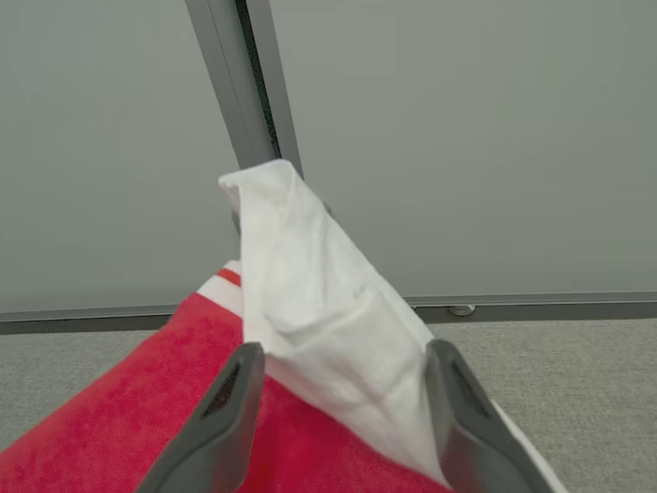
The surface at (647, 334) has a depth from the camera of 17.6 cm.
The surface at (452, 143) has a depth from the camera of 45.9 cm.
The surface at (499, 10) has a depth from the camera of 37.8 cm.
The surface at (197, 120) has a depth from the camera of 48.7 cm.
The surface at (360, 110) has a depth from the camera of 45.2 cm.
